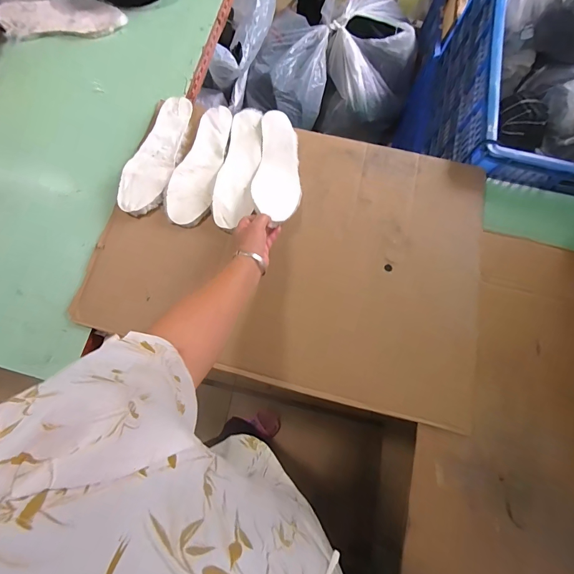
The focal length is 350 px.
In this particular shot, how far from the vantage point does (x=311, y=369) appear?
0.631 meters

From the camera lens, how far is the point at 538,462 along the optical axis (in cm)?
61.8

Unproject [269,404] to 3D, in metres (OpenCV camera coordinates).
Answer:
(-0.069, 0.399, 1.294)

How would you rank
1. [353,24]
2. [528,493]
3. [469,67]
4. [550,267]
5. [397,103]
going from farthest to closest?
1. [397,103]
2. [353,24]
3. [469,67]
4. [550,267]
5. [528,493]

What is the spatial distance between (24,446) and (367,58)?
1.502 metres

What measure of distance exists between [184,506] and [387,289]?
20.50 inches

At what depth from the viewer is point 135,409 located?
0.234m

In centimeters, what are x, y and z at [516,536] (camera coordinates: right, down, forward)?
(33.9, 36.4, 60.1)

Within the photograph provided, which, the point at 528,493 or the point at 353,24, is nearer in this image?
the point at 528,493

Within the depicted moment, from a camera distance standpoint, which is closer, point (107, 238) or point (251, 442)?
point (251, 442)

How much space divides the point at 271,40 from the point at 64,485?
4.814 ft

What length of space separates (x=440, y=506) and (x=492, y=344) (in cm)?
27.0

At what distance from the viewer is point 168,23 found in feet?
2.457

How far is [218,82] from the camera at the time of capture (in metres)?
1.248

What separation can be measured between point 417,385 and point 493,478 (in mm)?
165

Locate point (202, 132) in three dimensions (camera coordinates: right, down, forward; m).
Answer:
(-0.176, -0.321, 0.682)

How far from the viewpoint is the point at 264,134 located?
68.7cm

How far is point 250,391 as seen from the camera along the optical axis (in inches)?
50.32

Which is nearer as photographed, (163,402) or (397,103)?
(163,402)

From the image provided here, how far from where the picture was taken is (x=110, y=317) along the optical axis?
626 millimetres

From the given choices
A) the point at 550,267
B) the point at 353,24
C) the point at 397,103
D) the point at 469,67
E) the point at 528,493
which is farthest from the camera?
the point at 397,103

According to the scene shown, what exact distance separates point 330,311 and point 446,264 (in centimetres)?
23.4

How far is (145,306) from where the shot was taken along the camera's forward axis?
0.634 meters
